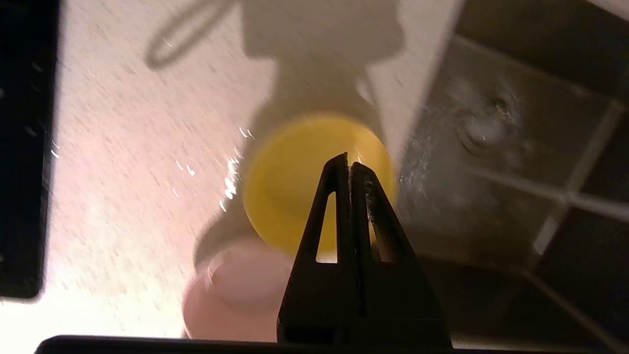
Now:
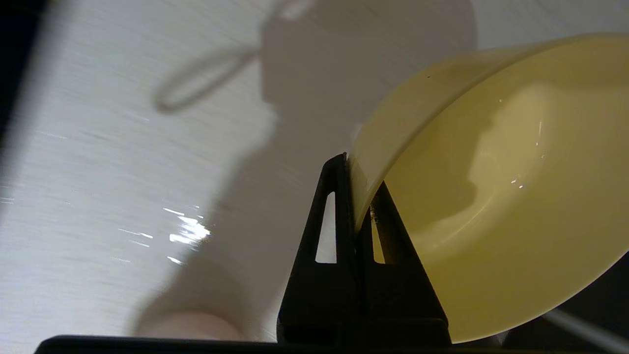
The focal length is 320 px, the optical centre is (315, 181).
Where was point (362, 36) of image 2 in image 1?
out of view
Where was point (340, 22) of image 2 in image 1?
out of view
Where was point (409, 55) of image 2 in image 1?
out of view
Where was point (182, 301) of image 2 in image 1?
[226, 226]
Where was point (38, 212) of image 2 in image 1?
[74, 154]
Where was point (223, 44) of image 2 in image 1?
out of view
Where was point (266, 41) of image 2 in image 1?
out of view
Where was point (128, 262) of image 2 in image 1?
[168, 194]
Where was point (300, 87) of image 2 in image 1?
out of view
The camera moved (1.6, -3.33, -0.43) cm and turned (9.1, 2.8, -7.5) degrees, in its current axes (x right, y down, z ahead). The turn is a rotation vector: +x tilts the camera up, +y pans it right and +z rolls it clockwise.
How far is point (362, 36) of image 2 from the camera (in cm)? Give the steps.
Same point in image 1: out of view, so can't triangulate
Depth by eye ≈ 27.3 cm
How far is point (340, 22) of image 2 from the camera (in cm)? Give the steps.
Same point in image 1: out of view, so can't triangulate
Depth by eye ≈ 26.8 cm
